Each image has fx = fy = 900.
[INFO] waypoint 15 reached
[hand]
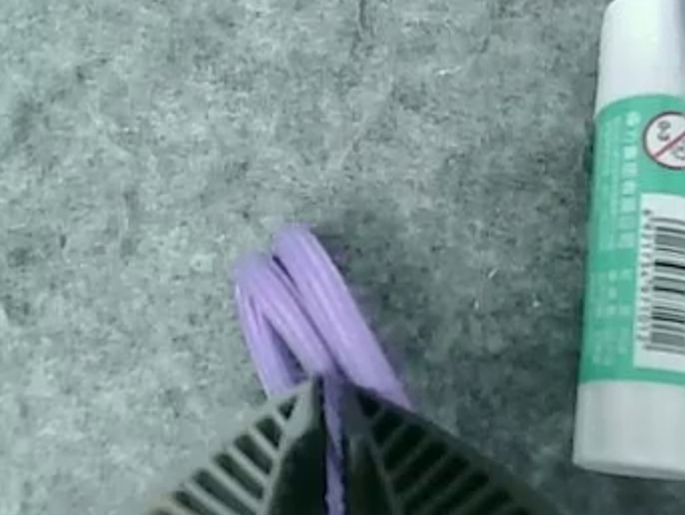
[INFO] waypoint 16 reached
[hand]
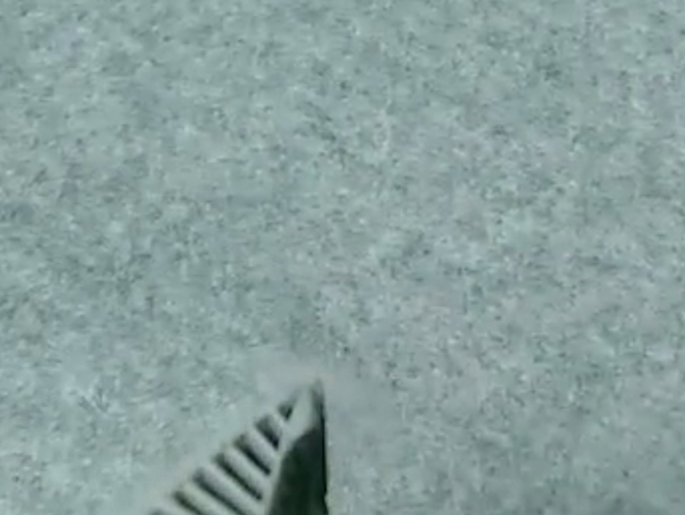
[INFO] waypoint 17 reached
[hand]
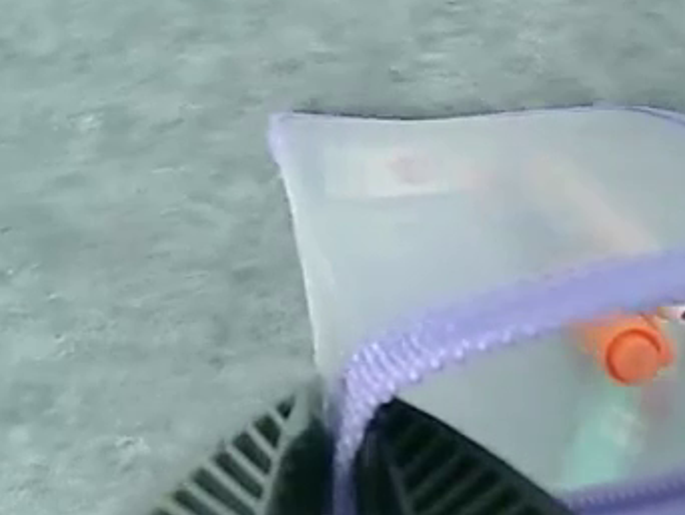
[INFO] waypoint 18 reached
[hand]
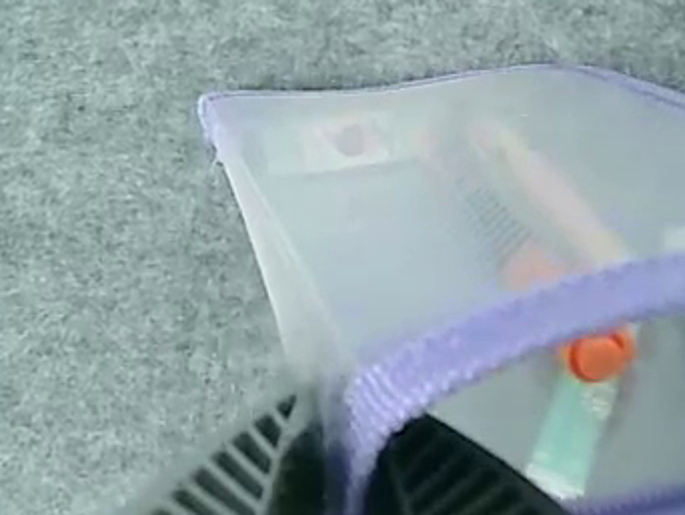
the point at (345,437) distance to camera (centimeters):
11.7
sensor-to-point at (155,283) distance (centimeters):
30.3
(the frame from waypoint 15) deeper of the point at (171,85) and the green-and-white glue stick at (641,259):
point at (171,85)
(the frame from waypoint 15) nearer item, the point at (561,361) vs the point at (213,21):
point at (561,361)
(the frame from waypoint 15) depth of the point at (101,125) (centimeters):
17.3
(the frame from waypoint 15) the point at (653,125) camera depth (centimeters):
15.0
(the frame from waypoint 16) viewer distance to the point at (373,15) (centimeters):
35.4
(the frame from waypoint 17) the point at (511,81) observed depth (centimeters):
31.9
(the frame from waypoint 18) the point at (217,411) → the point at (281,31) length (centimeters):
13.1
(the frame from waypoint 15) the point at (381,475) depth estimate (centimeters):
10.9
